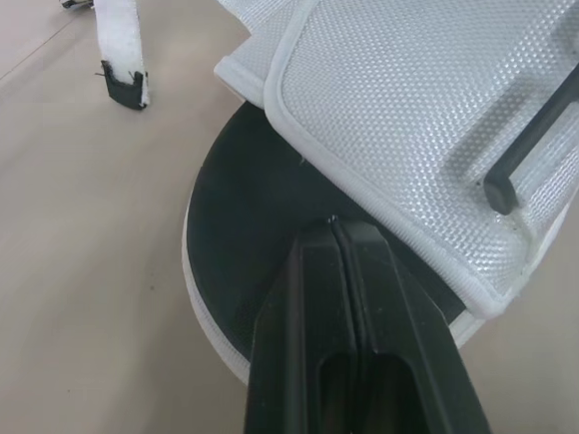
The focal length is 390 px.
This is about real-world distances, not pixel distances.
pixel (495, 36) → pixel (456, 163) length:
0.03 m
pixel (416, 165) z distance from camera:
0.09 m
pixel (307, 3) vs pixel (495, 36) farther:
pixel (307, 3)
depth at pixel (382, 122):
0.09 m
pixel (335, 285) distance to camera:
0.06 m
